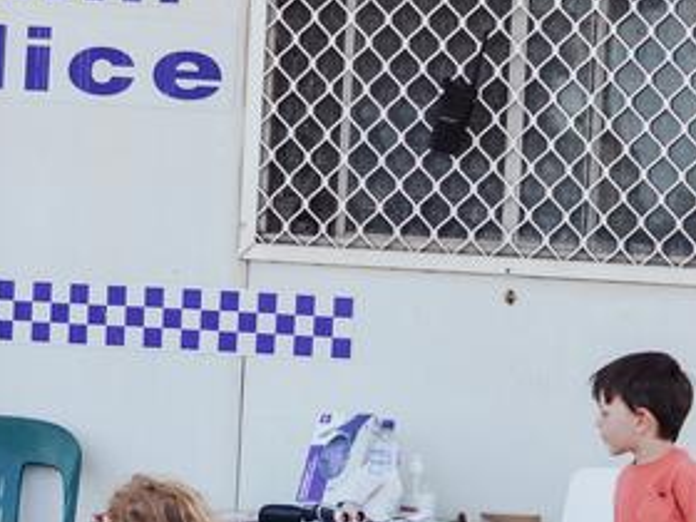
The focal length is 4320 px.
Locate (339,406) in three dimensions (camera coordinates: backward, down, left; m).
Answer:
(-10.35, 0.35, 0.02)

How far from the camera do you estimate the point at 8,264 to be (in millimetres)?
10538

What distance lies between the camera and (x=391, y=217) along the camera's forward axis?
1043 cm

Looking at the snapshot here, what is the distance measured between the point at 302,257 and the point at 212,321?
28 cm

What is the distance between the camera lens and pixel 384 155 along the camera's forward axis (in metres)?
10.4

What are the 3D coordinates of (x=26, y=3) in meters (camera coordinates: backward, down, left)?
(-10.51, -0.63, 0.78)

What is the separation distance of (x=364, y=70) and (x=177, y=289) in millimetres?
693

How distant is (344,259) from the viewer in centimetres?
1032

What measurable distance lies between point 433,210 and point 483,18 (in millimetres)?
475

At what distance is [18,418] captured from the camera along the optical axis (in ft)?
34.4

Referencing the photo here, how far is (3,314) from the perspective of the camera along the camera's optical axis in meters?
10.5

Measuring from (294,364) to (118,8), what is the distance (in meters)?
0.96

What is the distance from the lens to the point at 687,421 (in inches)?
400

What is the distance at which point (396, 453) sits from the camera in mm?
10076

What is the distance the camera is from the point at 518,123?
1037cm

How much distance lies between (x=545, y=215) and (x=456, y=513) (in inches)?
29.3

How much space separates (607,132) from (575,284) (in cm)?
38

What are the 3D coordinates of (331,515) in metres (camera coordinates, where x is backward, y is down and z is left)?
(-9.75, 0.58, 0.04)
